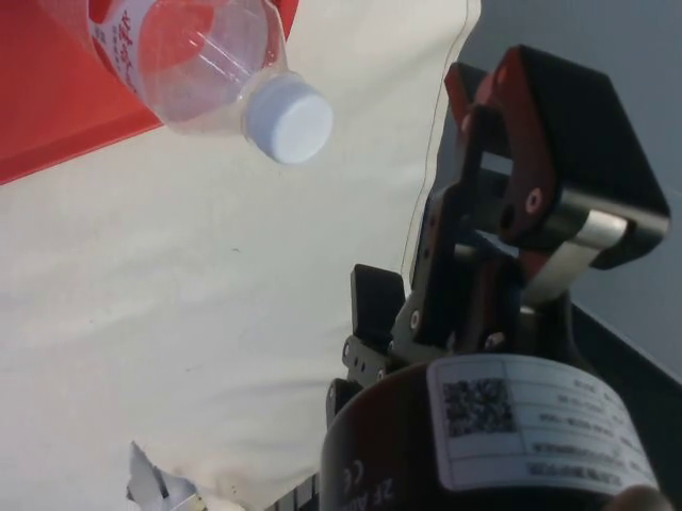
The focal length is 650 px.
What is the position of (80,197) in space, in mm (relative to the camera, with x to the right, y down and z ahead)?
(-193, -51, 480)

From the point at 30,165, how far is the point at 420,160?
43.8cm

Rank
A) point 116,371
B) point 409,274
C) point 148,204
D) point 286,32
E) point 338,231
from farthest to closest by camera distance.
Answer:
1. point 409,274
2. point 338,231
3. point 116,371
4. point 148,204
5. point 286,32

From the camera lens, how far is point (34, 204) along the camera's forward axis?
459 mm

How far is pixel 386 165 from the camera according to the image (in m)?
0.709

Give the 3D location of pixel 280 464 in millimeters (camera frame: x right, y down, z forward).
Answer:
(-96, 304, 1000)

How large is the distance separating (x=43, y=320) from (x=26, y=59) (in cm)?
22.1

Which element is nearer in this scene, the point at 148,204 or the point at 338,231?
the point at 148,204

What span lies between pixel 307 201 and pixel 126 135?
23.5 cm

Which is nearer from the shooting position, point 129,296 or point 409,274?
point 129,296

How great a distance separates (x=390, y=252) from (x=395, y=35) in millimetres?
309

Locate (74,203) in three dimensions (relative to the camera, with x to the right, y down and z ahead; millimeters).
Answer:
(-198, -47, 480)

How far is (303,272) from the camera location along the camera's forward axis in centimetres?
72.8

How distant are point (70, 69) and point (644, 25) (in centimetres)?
88.4

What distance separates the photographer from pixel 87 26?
29.7cm

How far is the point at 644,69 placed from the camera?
3.375ft

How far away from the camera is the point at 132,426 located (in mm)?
692

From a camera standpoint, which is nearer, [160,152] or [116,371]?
[160,152]

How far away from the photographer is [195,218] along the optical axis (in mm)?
569

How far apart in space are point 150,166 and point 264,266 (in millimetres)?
199

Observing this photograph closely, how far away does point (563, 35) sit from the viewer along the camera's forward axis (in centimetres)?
111.3

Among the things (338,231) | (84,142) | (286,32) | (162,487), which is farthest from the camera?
(162,487)

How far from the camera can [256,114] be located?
0.245 metres
